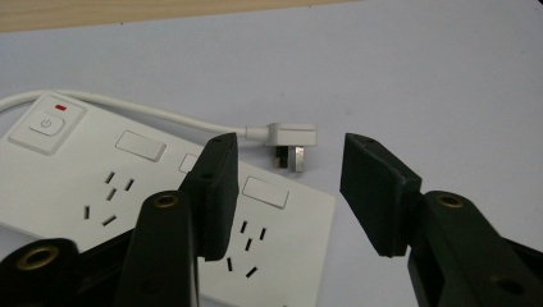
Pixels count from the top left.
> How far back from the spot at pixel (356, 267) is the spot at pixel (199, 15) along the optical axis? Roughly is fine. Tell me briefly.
That's about 84 millimeters.
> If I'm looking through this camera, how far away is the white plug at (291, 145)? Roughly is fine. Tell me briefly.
Maybe 202 millimeters.
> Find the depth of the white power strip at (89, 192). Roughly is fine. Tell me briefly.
Depth: 165 millimeters.
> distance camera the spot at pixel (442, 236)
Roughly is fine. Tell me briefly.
That's 62 millimeters.
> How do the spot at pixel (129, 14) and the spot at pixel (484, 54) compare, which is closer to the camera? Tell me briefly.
The nearer one is the spot at pixel (129, 14).
